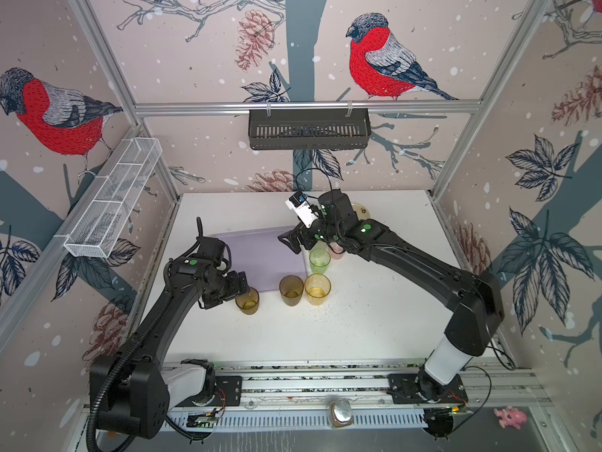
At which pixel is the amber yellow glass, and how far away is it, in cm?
(317, 286), 92.9 cm
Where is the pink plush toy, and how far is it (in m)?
(510, 416), 0.683 m
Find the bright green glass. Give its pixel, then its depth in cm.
(319, 259), 98.9 cm
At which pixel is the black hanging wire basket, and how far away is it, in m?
(308, 130), 1.059 m
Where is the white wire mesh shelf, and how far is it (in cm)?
(112, 196), 79.7 cm
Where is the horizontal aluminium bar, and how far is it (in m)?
(249, 108), 0.926 m
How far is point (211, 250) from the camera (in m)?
0.655
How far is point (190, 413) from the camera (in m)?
0.722
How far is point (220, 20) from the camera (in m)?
0.779
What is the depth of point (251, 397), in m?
0.741
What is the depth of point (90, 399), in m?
0.397
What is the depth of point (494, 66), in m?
0.855
